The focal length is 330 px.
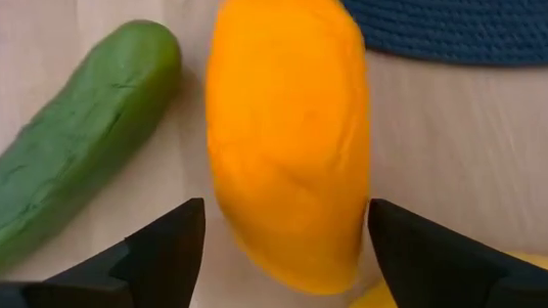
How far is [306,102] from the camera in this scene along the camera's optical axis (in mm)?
90

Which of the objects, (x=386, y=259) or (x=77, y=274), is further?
(x=386, y=259)

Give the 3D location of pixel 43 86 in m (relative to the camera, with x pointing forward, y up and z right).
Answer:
(0.158, 0.034, -0.115)

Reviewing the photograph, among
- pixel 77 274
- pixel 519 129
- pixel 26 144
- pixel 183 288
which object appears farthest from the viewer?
pixel 519 129

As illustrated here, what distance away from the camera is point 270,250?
3.74 inches

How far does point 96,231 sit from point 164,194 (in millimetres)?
35

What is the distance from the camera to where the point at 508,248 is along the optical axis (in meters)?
0.131

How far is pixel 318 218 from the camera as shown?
9.1cm

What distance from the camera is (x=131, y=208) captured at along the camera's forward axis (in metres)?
0.145

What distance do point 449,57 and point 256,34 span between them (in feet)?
0.304

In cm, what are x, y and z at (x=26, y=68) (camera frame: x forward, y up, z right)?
(16.1, 4.4, -12.6)

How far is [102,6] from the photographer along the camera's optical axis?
163 mm

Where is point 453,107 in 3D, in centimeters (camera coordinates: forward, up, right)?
(14.2, 1.9, 7.5)

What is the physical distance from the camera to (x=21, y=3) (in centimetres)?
16.7

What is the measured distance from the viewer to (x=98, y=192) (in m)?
0.147

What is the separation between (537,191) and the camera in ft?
0.439

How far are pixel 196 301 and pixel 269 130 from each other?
0.089m

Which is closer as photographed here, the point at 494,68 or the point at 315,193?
the point at 315,193

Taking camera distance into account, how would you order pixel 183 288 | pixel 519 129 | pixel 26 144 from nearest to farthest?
pixel 183 288 < pixel 26 144 < pixel 519 129

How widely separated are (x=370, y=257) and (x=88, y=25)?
17.2 cm

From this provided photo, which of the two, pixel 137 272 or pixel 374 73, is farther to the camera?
pixel 374 73

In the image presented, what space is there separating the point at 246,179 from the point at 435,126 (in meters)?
0.092

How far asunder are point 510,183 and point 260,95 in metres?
0.111
